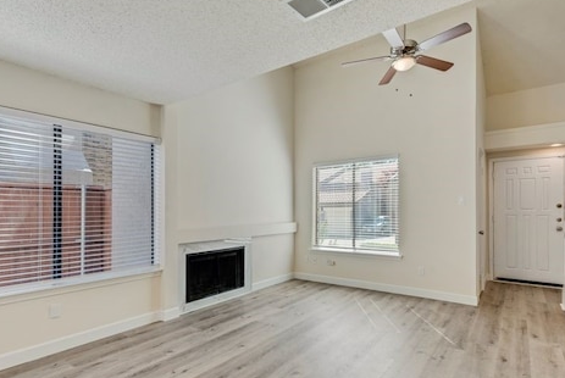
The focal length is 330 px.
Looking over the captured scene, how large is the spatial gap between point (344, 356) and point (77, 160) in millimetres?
2992

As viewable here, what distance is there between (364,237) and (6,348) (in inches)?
170

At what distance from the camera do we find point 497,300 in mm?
4289

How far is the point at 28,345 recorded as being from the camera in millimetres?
2745

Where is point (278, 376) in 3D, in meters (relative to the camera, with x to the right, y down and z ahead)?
(-0.02, 1.41, 2.39)

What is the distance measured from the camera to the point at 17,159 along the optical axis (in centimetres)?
282

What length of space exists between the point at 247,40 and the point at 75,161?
2.00 meters

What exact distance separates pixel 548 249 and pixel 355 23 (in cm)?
524

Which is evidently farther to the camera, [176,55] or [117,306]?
[117,306]

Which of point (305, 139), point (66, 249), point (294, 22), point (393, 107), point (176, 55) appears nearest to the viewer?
point (294, 22)

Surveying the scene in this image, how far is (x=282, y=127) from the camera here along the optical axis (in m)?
5.75

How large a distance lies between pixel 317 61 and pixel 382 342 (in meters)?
4.59

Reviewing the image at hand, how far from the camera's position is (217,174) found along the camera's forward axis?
177 inches

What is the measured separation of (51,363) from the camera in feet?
8.76

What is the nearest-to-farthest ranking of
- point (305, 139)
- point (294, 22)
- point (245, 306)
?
point (294, 22), point (245, 306), point (305, 139)

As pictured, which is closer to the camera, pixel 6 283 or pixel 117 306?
pixel 6 283

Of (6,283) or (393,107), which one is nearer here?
(6,283)

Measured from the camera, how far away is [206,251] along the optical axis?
4255mm

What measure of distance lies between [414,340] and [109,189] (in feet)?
10.9

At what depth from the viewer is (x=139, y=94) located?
3432mm

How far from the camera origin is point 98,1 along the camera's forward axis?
1946mm

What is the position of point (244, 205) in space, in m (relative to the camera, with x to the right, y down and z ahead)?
(-0.55, 0.26, 4.89)

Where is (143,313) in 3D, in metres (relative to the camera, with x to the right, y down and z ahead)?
(-1.50, 1.36, 3.56)
